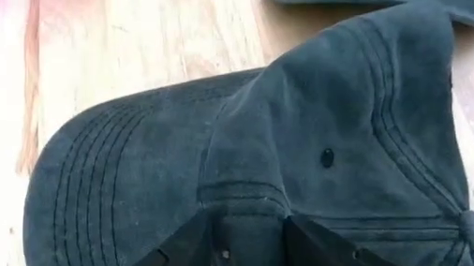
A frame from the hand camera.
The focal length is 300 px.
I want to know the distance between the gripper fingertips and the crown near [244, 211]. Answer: 12 millimetres
